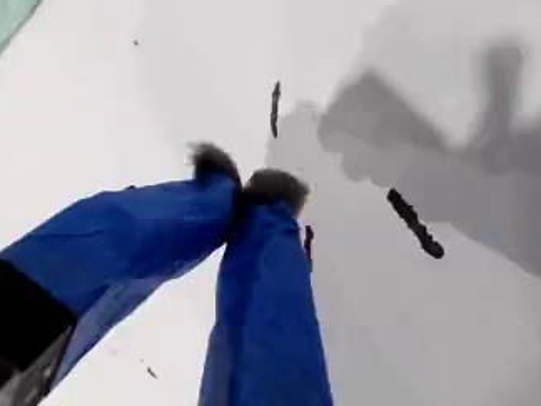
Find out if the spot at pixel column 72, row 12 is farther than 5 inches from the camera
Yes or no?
yes
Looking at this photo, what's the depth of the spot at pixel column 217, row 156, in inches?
Roughly 8.4 inches.
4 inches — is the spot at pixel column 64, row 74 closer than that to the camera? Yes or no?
no
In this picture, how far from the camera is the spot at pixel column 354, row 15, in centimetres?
18.2 centimetres, roughly.
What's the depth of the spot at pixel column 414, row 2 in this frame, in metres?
Estimated at 0.173 metres.
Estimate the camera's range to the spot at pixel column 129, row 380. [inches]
Roughly 9.8 inches from the viewpoint.
